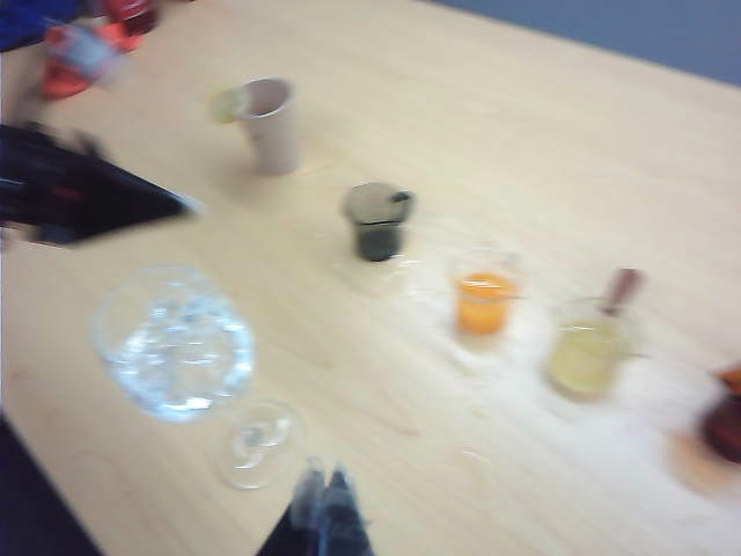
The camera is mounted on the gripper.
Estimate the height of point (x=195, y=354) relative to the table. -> 158mm.
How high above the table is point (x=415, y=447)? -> 0mm.
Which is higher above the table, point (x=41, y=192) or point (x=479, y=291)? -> Point (x=41, y=192).
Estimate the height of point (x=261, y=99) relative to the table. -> 76mm.
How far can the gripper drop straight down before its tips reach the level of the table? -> 324mm.
